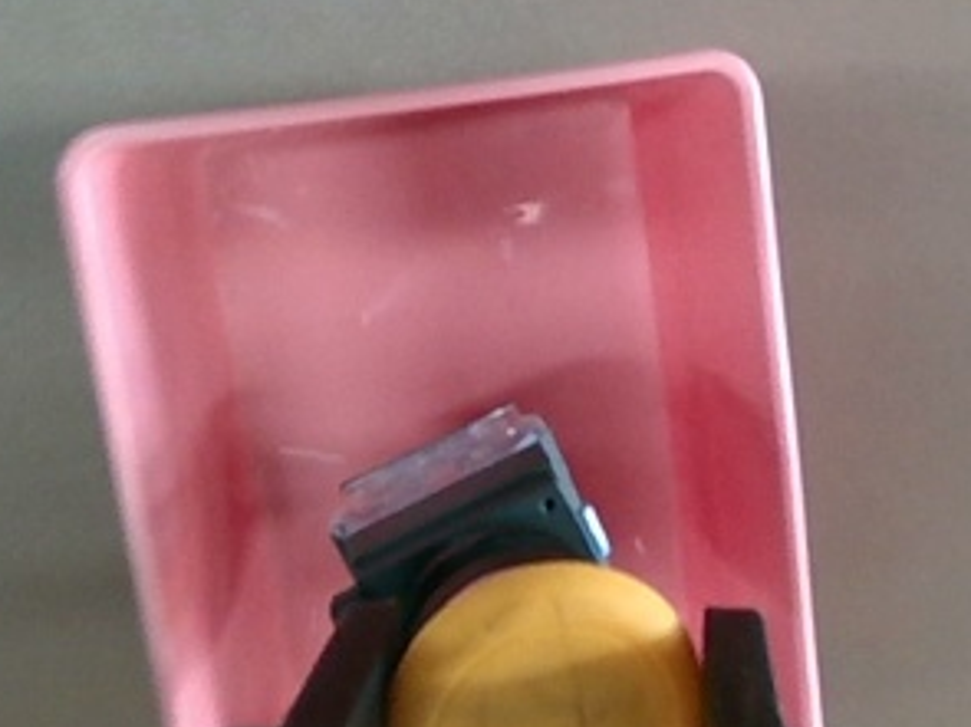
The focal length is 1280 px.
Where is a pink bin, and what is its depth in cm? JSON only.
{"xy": [324, 281], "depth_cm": 26.7}
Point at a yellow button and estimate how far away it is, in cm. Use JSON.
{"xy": [544, 708], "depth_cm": 14.7}
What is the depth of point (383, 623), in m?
0.150
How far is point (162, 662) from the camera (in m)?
0.203
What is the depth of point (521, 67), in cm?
27.0
